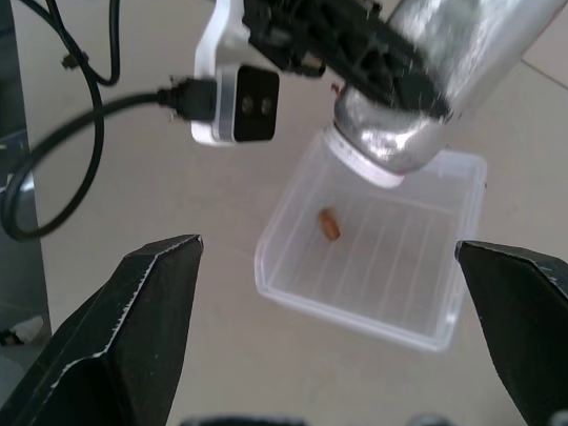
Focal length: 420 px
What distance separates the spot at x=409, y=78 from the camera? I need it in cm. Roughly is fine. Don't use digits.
Fifteen centimetres.
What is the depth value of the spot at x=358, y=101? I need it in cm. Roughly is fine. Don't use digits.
Seventeen centimetres.
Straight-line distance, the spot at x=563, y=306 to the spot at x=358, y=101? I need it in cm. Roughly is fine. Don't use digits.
Twelve centimetres.
